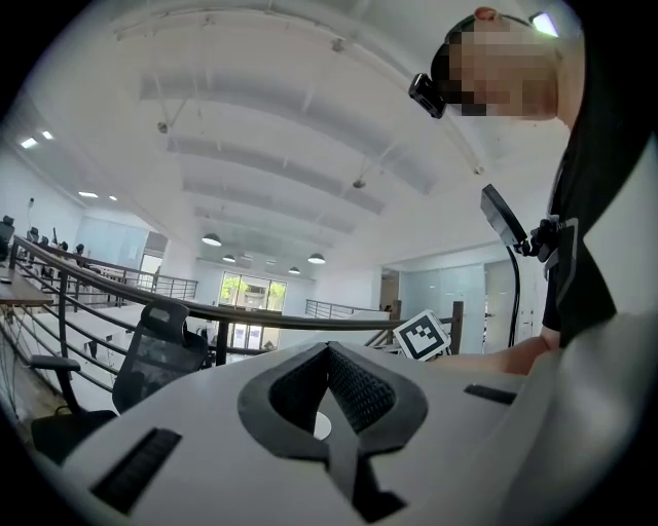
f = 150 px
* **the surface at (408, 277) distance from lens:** 5.22 m
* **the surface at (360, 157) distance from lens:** 2.68 m
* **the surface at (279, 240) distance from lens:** 6.65 m
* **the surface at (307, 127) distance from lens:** 1.94 m
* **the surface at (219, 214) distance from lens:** 4.79 m
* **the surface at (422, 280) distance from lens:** 4.76 m
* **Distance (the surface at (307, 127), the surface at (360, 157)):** 1.20 m
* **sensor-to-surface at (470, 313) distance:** 3.27 m
